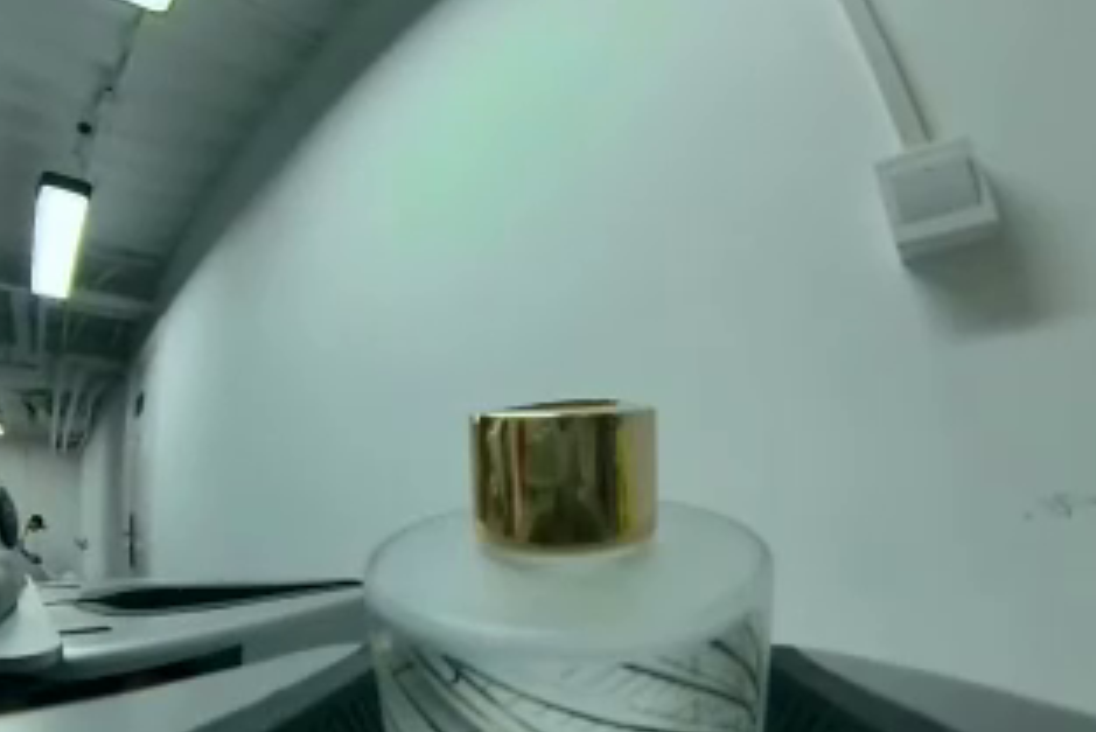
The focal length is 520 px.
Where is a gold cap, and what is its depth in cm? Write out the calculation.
Position in the image: (565, 471)
Endpoints: (563, 401), (563, 555)
Size in pixels = 555 − 401 = 154 px
Real size ≈ 2.3 cm
Distance = focal length × real size / size in pixels = 520 × 2.3 / 154 = 7.8 cm
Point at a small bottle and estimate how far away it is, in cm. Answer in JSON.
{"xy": [572, 705], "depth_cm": 6.1}
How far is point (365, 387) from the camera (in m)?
0.93
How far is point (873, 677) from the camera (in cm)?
6.9
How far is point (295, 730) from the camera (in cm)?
6.1
